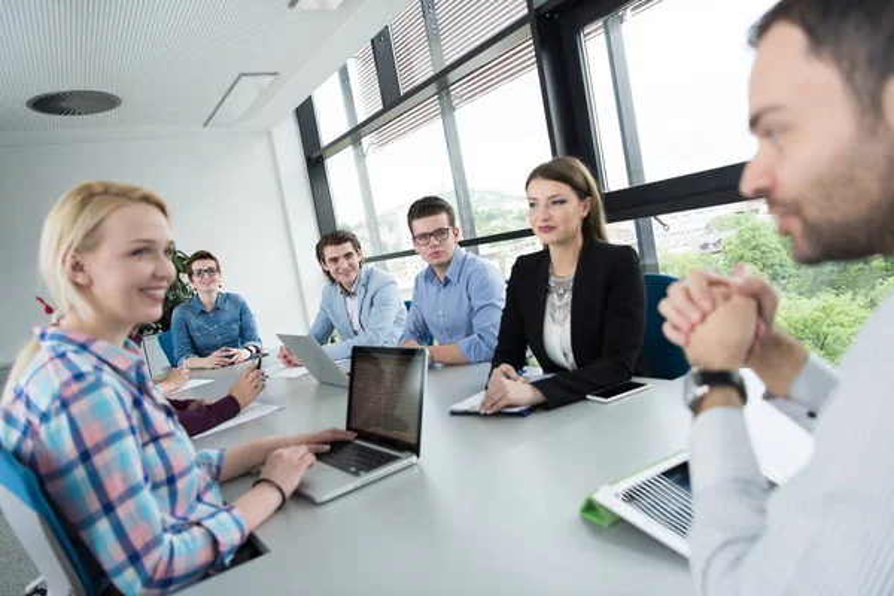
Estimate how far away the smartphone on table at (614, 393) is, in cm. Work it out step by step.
Edge pixels: (591, 401), (647, 383)
Actual span: about 16.5 cm
Span in pixels = sqrt((647 - 591)^2 + (401 - 383)^2) = 59 px
Focal length: about 600 px
Distance from the camera = focal length * actual span / span in pixels = 600 * 16.5 / 59 = 167.8 cm
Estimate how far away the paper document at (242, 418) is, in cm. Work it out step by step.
Edge pixels: (192, 438), (280, 406)
Actual span: about 33.3 cm
Span in pixels = sqrt((280 - 192)^2 + (438 - 406)^2) = 94 px
Distance from the camera = focal length * actual span / span in pixels = 600 * 33.3 / 94 = 212.6 cm
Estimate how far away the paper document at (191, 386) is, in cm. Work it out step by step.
Edge pixels: (172, 392), (214, 379)
Actual span: about 22.6 cm
Span in pixels = sqrt((214 - 172)^2 + (392 - 379)^2) = 44 px
Distance from the camera = focal length * actual span / span in pixels = 600 * 22.6 / 44 = 308.2 cm
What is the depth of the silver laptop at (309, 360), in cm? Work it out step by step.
Edge pixels: (288, 334), (341, 387)
Actual span: about 31.5 cm
Span in pixels = sqrt((341 - 288)^2 + (387 - 334)^2) = 75 px
Distance from the camera = focal length * actual span / span in pixels = 600 * 31.5 / 75 = 252.0 cm
